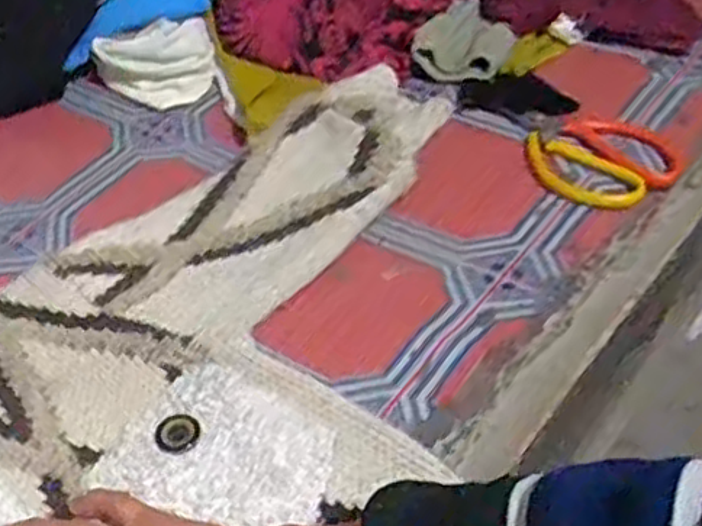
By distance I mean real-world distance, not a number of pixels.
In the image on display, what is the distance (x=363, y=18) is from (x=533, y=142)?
0.213m

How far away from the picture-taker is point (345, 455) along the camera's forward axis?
510 millimetres

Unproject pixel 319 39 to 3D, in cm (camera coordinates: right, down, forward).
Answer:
(-3.2, -20.3, 85.2)

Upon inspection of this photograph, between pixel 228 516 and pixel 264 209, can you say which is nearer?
pixel 228 516

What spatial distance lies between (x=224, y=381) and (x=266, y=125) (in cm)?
27.6

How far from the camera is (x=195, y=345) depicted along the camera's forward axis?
0.570 m

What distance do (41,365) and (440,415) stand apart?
10.28 inches

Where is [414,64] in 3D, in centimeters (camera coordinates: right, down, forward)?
(5.2, -17.4, 83.3)

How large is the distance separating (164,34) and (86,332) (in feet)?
1.161

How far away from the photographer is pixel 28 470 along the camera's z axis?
1.670 feet

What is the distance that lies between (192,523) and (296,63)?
19.18 inches

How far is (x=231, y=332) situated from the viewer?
0.576m

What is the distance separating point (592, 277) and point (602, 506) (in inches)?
11.92

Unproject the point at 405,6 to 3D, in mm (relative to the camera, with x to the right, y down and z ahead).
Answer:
(46, -235, 872)

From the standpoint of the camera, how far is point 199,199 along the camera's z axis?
703 mm

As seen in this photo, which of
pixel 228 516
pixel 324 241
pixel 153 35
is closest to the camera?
pixel 228 516

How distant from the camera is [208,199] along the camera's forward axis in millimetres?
701

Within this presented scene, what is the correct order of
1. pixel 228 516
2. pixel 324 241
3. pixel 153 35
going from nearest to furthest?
pixel 228 516 < pixel 324 241 < pixel 153 35

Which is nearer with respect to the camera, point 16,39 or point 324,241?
point 324,241

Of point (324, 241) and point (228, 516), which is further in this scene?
point (324, 241)

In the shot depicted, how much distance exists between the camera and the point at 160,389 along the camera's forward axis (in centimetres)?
55.3

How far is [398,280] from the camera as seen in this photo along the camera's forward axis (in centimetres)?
66.3

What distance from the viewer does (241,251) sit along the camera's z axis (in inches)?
25.76
